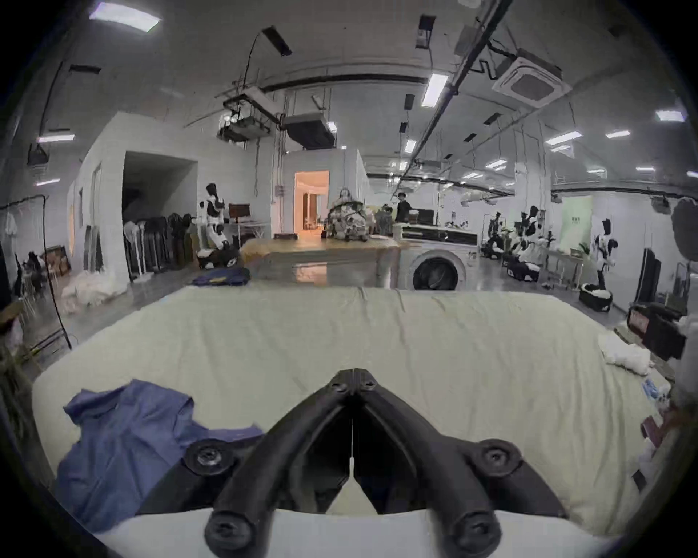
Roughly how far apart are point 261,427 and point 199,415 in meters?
0.114

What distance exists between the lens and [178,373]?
30.7 cm

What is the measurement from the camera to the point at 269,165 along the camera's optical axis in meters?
5.266

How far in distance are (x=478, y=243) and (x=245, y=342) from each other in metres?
1.529

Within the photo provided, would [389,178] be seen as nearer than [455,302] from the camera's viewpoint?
No

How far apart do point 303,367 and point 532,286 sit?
4450 millimetres

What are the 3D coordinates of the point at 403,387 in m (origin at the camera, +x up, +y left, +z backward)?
(-0.212, -0.105, -0.362)

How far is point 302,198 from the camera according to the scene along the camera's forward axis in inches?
253.18

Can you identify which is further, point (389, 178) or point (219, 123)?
point (389, 178)

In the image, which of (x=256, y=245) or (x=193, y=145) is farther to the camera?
(x=193, y=145)

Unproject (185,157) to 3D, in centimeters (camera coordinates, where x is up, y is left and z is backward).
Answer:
(267.5, 358.7, -306.9)

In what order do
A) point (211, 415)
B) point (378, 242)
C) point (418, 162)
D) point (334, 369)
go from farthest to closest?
point (418, 162) > point (378, 242) > point (334, 369) > point (211, 415)

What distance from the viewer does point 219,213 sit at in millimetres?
3136

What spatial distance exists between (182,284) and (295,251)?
2.778m

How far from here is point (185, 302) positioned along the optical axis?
612 millimetres

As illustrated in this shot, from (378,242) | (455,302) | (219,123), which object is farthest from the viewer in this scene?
(219,123)

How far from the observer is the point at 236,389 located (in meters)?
0.316

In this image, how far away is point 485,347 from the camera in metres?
0.468

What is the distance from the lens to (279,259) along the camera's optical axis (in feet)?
3.130

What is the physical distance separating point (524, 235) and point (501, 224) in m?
2.614

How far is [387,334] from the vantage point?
0.551 metres

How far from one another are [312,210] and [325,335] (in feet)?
21.264

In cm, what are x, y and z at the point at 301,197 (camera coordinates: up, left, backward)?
(272.1, 158.4, -641.4)
